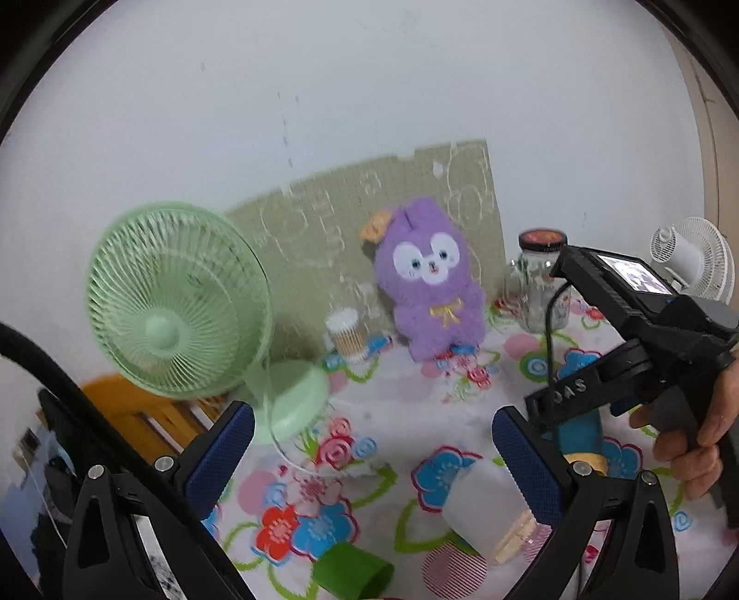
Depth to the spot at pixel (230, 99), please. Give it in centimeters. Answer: 28.1cm
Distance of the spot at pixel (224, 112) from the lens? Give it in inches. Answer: 11.4in
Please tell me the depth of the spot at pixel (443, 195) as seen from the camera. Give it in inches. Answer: 16.1in
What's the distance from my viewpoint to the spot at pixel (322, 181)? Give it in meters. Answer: 0.373m
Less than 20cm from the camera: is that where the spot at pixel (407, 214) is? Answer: nope
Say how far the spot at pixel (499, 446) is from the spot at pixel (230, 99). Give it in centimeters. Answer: 49.1cm
